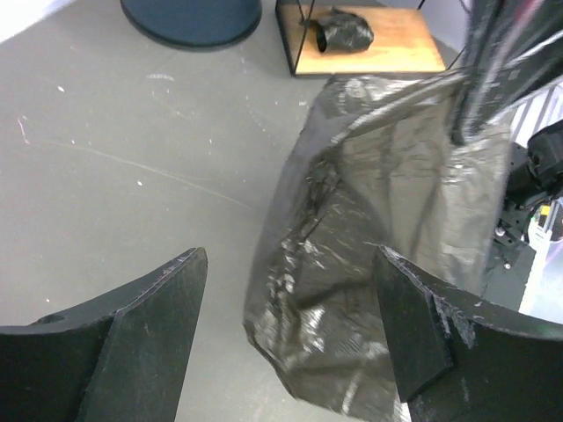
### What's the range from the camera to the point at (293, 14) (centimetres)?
About 59.7 centimetres.

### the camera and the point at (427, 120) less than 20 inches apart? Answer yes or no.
Yes.

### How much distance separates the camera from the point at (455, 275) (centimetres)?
About 16.3 centimetres.

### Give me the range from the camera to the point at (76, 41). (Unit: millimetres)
About 513 millimetres.

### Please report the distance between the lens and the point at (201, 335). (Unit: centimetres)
About 39.2 centimetres.

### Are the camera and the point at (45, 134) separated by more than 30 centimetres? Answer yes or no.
Yes.

